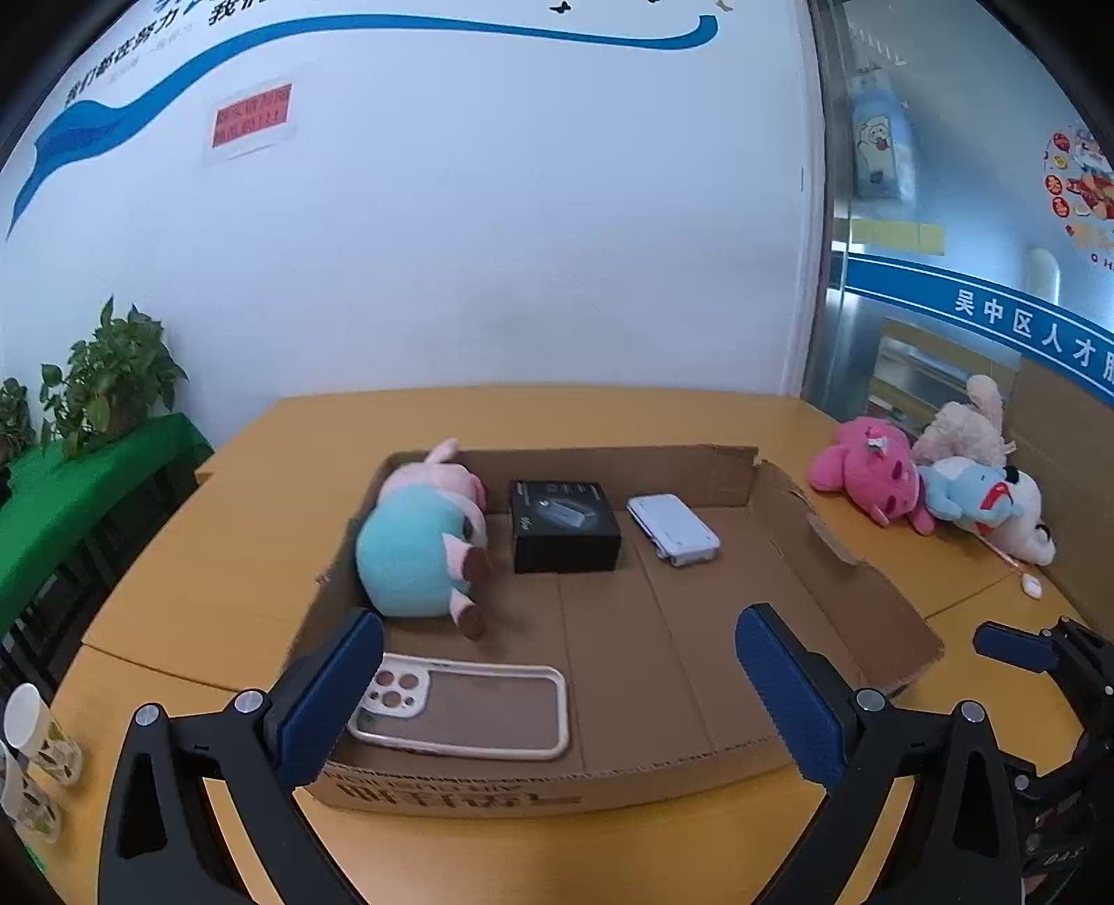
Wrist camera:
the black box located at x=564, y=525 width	3.9 inches
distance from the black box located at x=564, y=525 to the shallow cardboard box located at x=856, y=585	11.2 inches
